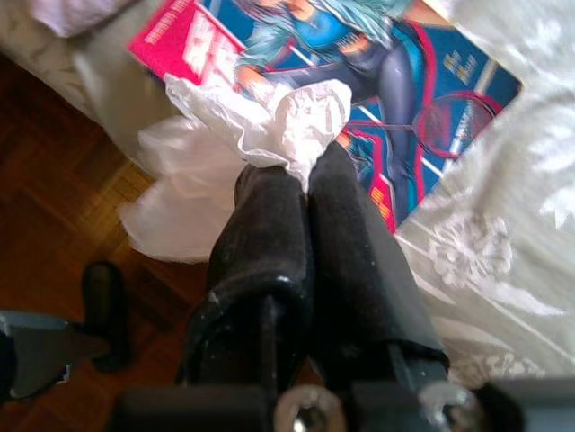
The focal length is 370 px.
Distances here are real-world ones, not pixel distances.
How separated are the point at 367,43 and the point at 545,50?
0.130 m

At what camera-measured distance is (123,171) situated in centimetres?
69.0

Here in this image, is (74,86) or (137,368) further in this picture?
(137,368)

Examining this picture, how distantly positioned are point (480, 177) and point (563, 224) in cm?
7.3

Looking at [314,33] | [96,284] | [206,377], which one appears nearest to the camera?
[206,377]

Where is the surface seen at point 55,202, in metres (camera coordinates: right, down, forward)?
(-0.440, -0.022, 0.687)

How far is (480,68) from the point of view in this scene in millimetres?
223

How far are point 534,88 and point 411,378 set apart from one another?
25.8cm

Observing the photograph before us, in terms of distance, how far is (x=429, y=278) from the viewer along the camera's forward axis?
0.256 m

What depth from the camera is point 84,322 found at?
0.678m

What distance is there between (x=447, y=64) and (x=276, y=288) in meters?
0.210

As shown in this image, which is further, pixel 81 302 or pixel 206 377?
pixel 81 302

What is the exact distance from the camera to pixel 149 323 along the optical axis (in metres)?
0.686

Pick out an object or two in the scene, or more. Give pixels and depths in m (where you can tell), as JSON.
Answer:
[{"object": "white tissue", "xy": [243, 144]}, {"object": "magazine", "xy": [395, 72], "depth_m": 0.221}]

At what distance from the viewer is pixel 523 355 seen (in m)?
0.268

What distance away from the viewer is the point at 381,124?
22.3 centimetres

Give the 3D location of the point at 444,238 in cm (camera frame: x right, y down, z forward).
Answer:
(10.9, 1.7, 24.5)

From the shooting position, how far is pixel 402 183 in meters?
0.229
